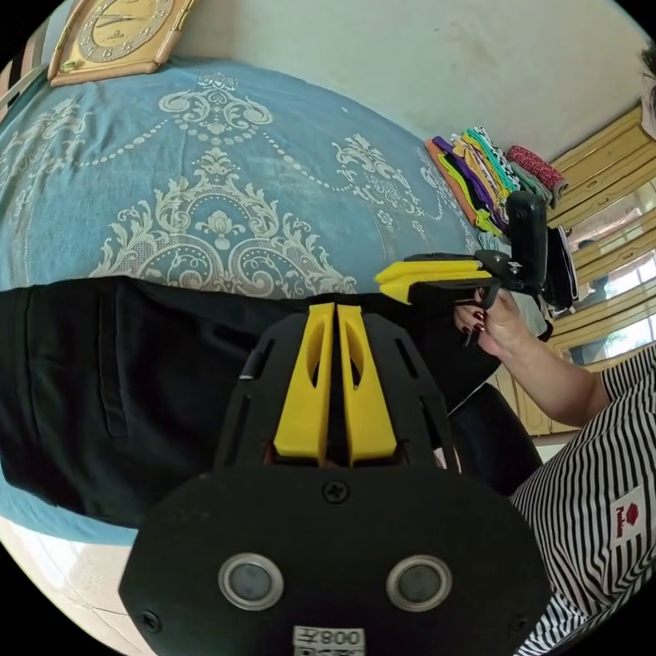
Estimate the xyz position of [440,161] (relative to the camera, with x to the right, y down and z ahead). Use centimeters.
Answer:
(61.7, -91.0, 99.8)

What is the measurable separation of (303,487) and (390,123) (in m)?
1.46

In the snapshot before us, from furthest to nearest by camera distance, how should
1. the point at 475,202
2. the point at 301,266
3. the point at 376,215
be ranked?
the point at 475,202 → the point at 376,215 → the point at 301,266

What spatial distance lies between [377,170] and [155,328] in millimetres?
805

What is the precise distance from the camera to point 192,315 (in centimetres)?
28.9

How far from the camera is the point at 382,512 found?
0.04 metres

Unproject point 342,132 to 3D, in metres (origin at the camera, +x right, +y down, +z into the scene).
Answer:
(0.046, -0.692, 0.655)

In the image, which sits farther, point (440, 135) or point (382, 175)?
point (440, 135)

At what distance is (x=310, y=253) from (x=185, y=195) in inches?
10.66

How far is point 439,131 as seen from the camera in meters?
1.04

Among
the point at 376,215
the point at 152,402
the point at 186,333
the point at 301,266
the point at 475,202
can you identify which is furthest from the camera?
the point at 475,202

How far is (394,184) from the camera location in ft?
2.35

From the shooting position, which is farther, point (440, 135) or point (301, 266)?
point (440, 135)

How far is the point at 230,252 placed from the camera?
369 millimetres

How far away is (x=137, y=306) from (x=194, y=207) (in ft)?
0.73

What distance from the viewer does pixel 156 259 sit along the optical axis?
0.990 ft

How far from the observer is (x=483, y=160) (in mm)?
857

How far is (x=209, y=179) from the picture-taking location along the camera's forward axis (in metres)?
0.38

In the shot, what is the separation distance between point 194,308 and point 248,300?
0.262 ft

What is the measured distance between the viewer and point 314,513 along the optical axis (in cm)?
4.5

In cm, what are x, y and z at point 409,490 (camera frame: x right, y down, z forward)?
(2.0, 4.1, 4.8)

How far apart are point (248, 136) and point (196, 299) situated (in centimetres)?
46.8

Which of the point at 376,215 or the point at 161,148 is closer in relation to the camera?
the point at 161,148
